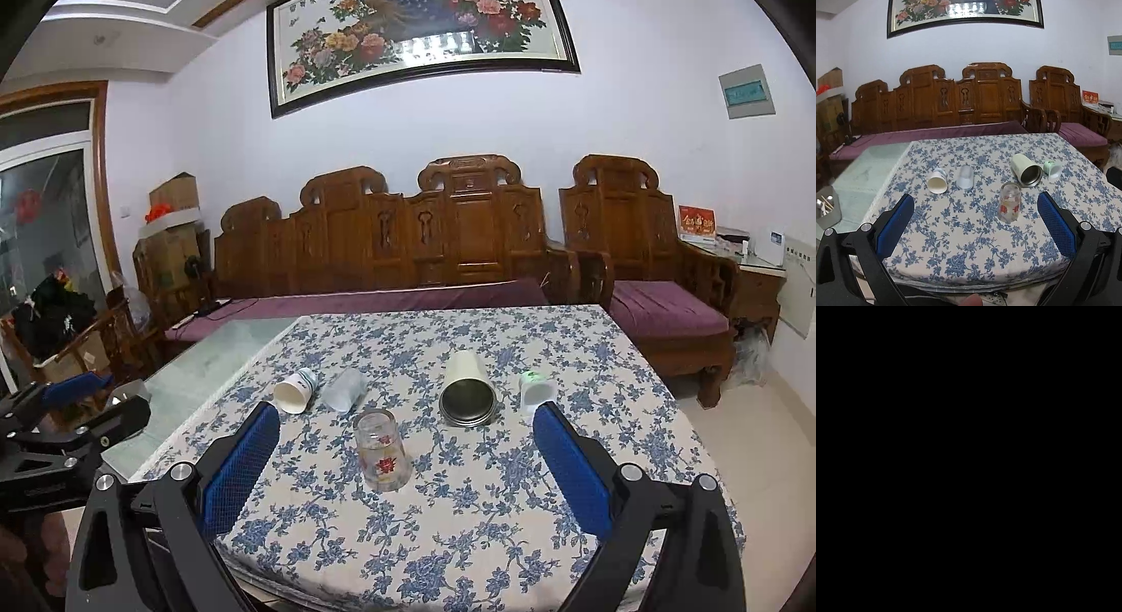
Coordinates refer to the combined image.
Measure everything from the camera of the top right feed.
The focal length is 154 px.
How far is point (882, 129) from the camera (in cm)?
158.1
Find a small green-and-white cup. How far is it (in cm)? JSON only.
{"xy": [1051, 169], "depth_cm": 54.4}
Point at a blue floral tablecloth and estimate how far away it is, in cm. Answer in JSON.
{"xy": [966, 243], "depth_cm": 34.3}
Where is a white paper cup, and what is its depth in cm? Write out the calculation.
Location: (938, 182)
Opposite edges: (935, 168), (938, 194)
Size in pixels = sqrt((938 - 935)**2 + (194 - 168)**2) = 26 px
Actual size ~ 9.3 cm
Distance from the camera = focal length * actual size / size in pixels = 154 * 9.3 / 26 = 55.1 cm
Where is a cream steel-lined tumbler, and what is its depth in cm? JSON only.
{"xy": [1026, 170], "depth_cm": 53.6}
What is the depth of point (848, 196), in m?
0.477
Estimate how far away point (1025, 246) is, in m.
0.321
